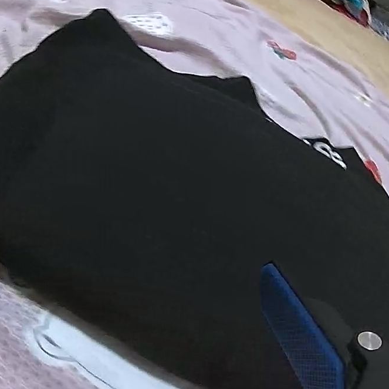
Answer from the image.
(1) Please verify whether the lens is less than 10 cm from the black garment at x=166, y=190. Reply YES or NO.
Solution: NO.
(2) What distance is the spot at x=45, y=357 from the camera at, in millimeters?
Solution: 130 mm.
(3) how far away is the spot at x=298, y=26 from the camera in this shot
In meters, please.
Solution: 0.788 m.
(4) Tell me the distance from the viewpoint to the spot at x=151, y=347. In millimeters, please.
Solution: 150 mm.
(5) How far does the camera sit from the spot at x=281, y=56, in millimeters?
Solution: 504 mm.
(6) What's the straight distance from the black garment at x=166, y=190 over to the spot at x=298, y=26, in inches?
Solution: 30.0 in.
